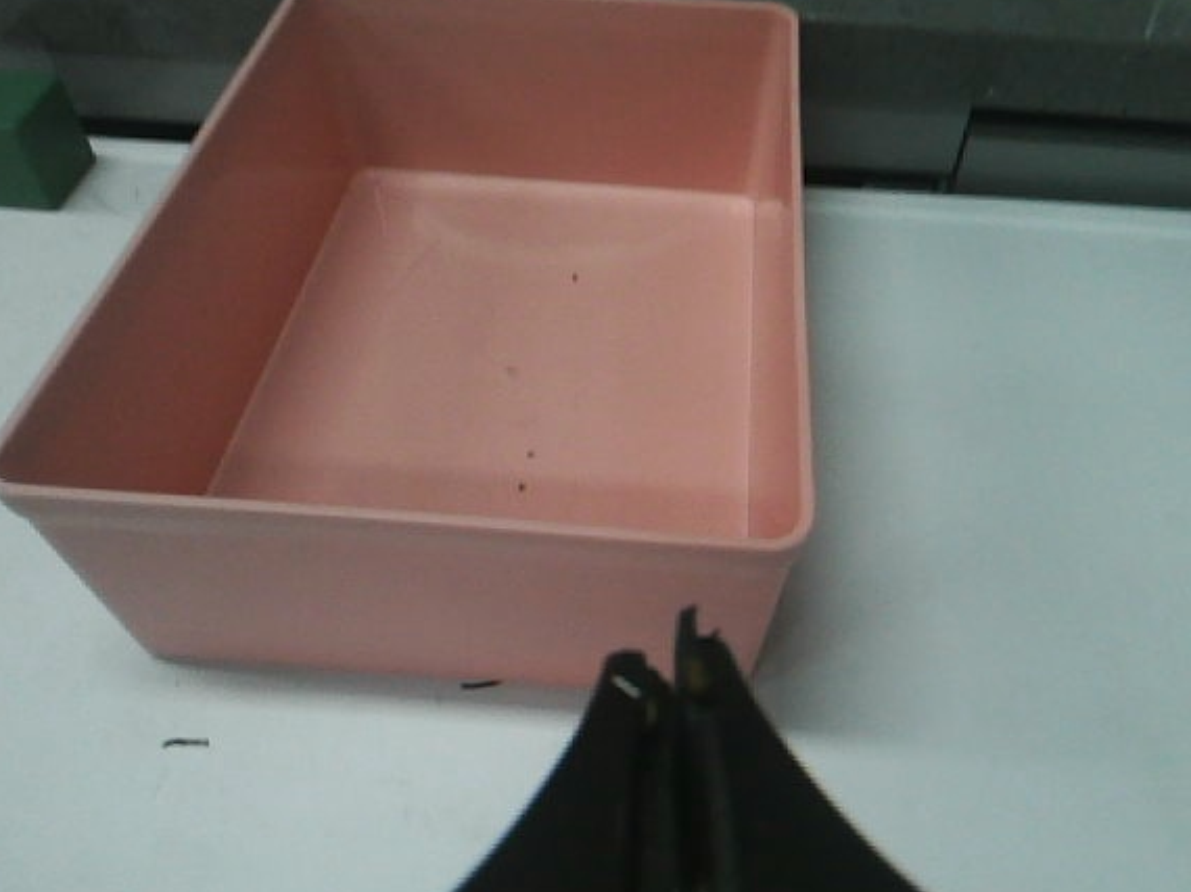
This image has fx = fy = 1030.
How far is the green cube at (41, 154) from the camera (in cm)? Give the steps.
Actual size ≈ 6.8 cm
Edge pixels: (41, 72), (41, 207)
Size in the image = 207 − 72 = 135 px
Depth = focal length × actual size ÷ size in the image = 1030 × 6.8 ÷ 135 = 51.9 cm
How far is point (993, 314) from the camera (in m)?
0.51
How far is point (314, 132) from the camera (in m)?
0.51
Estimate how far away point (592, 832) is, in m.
0.08
